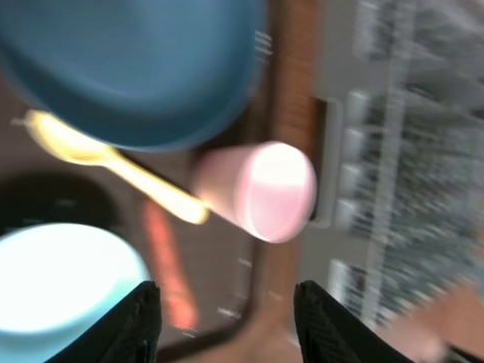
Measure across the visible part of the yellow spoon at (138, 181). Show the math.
True span ~ 16.9 cm
Edge pixels: (28, 122), (206, 217)
Span in pixels = sqrt((206 - 28)**2 + (217 - 122)**2) = 202 px
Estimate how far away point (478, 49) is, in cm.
54.4
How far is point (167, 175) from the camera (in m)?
0.291
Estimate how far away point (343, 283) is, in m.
0.376
